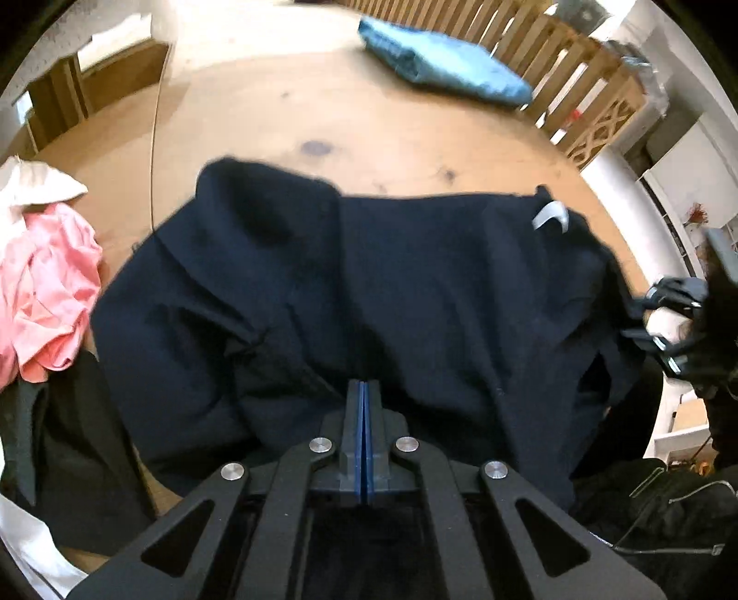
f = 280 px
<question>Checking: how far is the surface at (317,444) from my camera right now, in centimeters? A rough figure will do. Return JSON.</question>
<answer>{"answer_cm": 8}</answer>
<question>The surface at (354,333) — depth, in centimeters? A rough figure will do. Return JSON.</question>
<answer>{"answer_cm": 14}</answer>
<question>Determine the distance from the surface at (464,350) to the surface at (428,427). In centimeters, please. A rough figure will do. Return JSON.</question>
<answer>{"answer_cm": 4}</answer>
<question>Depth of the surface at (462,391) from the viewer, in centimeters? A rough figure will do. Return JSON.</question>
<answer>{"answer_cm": 13}</answer>
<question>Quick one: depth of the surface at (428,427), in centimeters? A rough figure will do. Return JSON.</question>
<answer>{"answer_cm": 14}</answer>
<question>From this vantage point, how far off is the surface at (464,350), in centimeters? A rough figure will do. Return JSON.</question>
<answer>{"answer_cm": 14}</answer>
